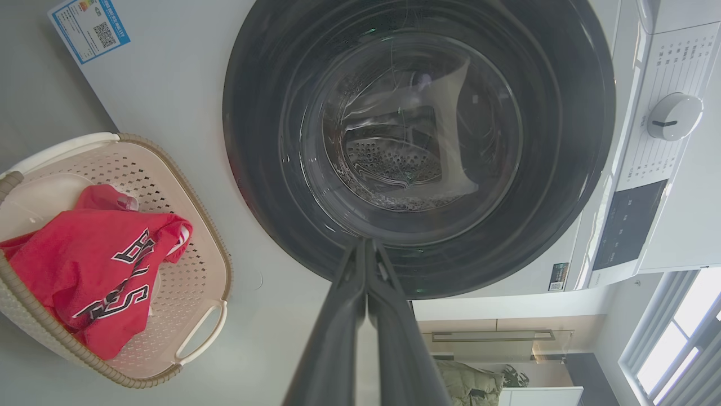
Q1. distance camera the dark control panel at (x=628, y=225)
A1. 361 mm

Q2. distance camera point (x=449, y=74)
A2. 321 mm

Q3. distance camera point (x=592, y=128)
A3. 256 mm

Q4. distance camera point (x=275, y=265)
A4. 471 mm

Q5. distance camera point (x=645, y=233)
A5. 370 mm

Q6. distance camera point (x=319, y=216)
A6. 412 mm

